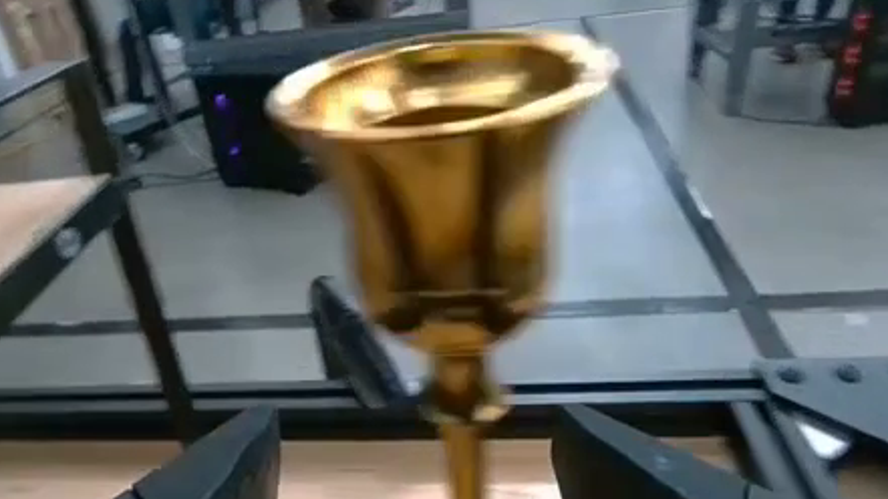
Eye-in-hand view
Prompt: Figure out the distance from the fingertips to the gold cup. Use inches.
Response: 2.0

